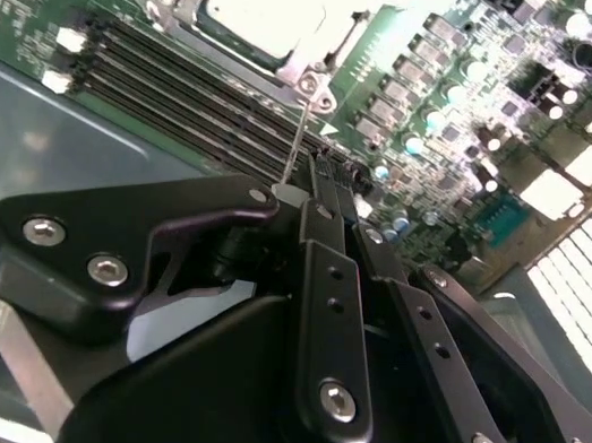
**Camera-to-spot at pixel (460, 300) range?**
11.6 centimeters

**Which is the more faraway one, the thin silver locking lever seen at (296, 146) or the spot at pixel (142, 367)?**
the thin silver locking lever seen at (296, 146)

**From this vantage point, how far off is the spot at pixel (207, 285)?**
10.8 centimeters

